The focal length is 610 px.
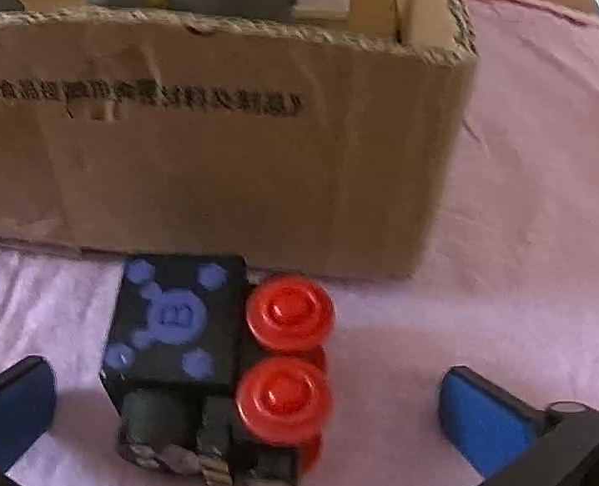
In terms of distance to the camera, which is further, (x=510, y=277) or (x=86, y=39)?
(x=510, y=277)

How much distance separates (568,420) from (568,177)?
0.151m

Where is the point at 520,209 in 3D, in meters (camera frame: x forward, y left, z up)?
(0.203, -0.076, 0.011)

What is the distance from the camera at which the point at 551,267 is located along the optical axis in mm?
187

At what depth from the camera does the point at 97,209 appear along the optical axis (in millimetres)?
156

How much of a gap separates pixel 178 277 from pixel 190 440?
1.48 inches

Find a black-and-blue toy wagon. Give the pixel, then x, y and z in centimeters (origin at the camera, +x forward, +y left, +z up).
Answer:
(186, 336), at (13.0, 2.4, -2.0)

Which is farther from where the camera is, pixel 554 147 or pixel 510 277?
pixel 554 147

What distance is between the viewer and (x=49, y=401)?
0.133m

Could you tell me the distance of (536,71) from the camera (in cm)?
26.2

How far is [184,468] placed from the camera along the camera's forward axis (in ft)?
0.425

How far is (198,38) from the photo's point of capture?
11.7 centimetres

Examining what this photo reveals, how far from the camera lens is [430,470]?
0.142 meters

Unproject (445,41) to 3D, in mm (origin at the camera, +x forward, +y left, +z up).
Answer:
(132, -33, 45)

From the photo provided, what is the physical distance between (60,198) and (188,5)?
0.076m

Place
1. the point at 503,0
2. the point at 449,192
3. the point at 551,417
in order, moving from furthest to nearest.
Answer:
the point at 503,0
the point at 449,192
the point at 551,417

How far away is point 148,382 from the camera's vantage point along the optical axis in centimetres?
12.4

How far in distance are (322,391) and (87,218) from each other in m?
0.079
